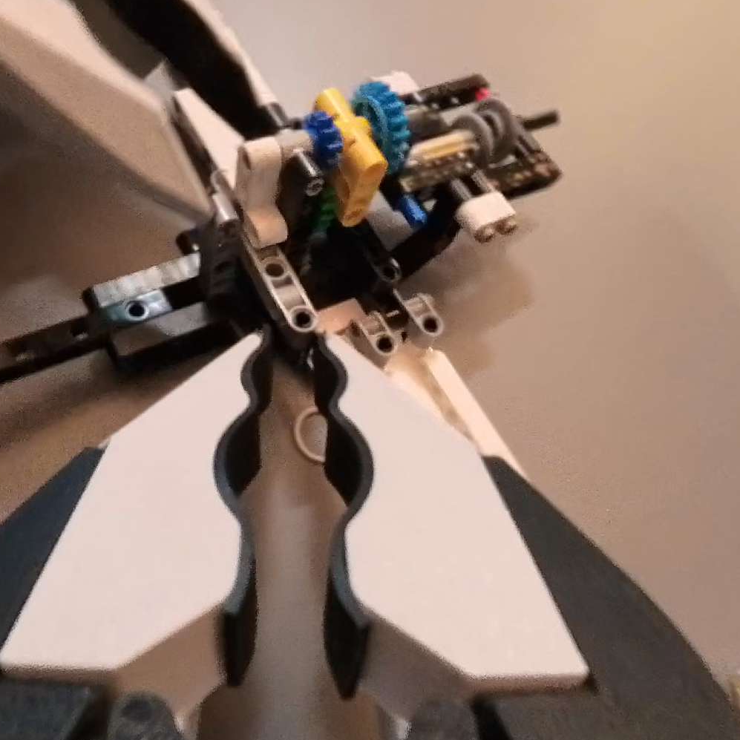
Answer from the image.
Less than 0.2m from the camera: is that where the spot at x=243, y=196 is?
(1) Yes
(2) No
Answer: (1) Yes
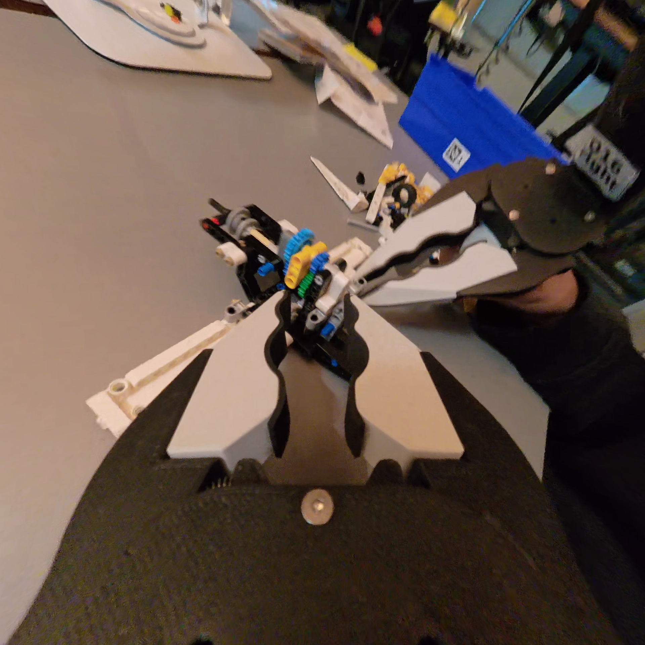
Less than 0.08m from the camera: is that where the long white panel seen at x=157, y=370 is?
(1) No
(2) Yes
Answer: (1) No
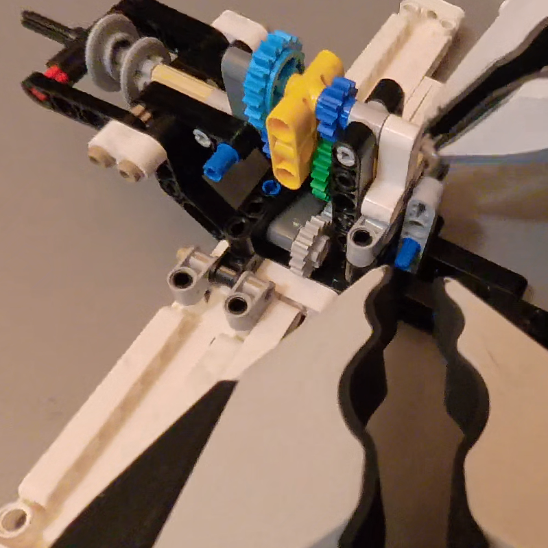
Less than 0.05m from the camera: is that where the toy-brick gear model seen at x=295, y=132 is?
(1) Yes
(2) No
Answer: (2) No
